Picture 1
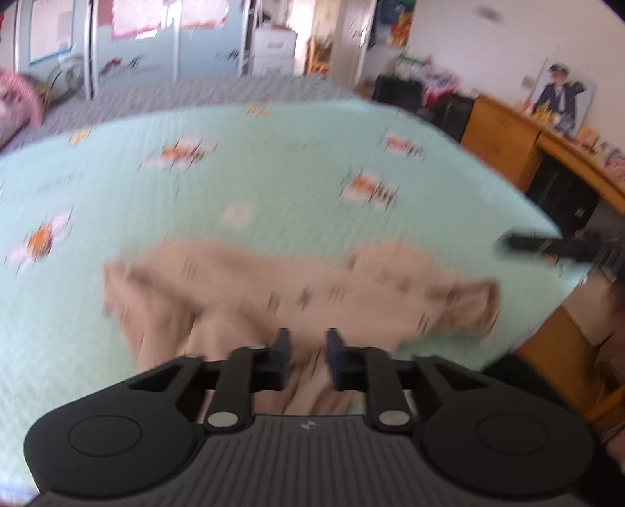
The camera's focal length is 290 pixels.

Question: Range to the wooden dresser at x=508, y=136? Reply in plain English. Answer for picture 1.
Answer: 101.6 cm or so.

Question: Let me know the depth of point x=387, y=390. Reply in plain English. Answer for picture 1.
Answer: Roughly 7.5 cm from the viewpoint.

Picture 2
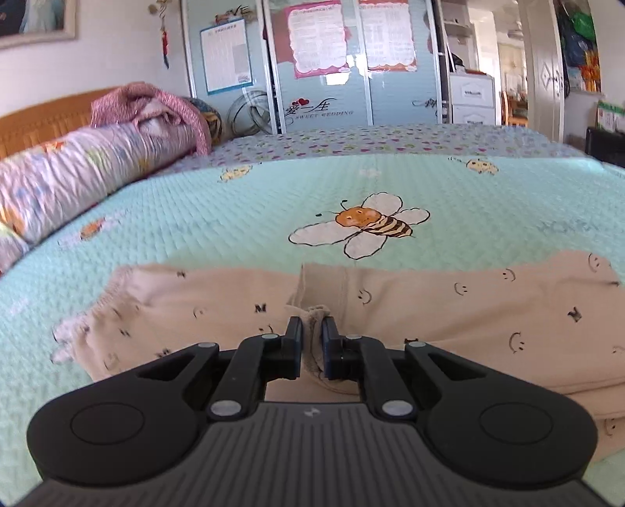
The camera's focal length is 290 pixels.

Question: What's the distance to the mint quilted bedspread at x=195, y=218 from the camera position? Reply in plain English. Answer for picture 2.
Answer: Roughly 45.0 cm.

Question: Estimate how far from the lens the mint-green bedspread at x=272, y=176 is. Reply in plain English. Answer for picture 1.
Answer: Depth: 46.8 cm.

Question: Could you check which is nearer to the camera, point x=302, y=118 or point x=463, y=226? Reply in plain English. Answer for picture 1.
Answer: That would be point x=463, y=226.

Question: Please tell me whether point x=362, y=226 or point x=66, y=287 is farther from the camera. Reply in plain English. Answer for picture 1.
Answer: point x=362, y=226

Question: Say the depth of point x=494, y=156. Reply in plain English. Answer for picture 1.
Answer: About 112.2 cm.

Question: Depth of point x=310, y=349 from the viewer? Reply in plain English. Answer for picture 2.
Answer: About 12.7 cm from the camera.

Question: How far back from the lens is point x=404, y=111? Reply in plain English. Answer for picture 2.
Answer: Somewhere near 192.5 cm.

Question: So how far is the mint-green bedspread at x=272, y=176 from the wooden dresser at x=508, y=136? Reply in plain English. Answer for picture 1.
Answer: Estimated: 121.4 cm.

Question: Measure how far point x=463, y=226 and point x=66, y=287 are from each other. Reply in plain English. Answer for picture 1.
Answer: About 57.9 cm.

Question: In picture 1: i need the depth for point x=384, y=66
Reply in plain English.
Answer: The depth is 214.2 cm.

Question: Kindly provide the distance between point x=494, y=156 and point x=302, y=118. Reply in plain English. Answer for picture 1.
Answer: Approximately 99.8 cm.

